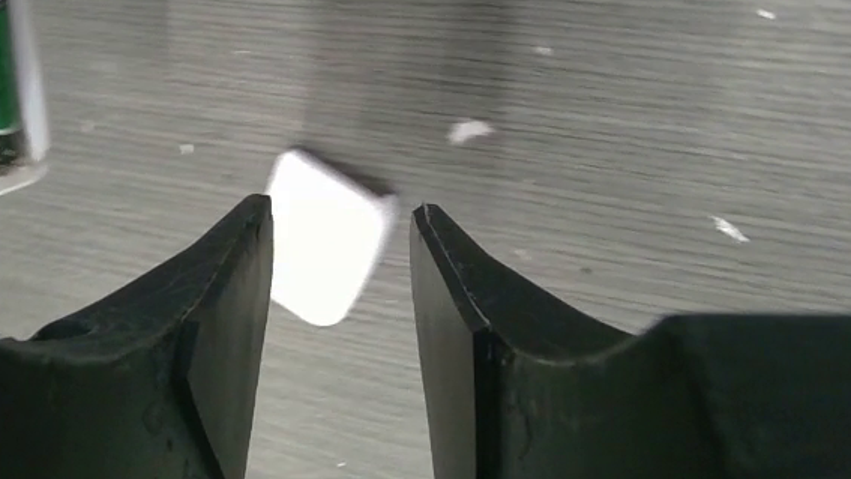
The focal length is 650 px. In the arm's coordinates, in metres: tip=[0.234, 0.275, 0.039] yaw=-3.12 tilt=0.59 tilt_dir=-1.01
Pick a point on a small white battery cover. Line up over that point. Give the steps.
Small white battery cover: pixel (326, 233)
Spot straight below the gripper: (377, 169)
Gap right in the image ≈ -0.014 m
Gap up in the image ≈ -0.021 m
Image right, in the arm's axes = (cos(yaw), sin(yaw)) = (cos(-3.12), sin(-3.12)) = (-1.000, -0.022)
Image up, in the arm's axes = (-sin(yaw), cos(yaw)) = (0.022, -1.000)
Move = gap right × image right + gap up × image up = -0.014 × (-1.000, -0.022) + (-0.021) × (0.022, -1.000) = (0.014, 0.021) m
New position = tip + move = (0.234, 0.275) + (0.014, 0.021) = (0.248, 0.296) m
Length of the move = √(0.014² + 0.021²) = 0.025 m
Lined up already (within 0.02 m)? 0.025 ≥ 0.02, so no
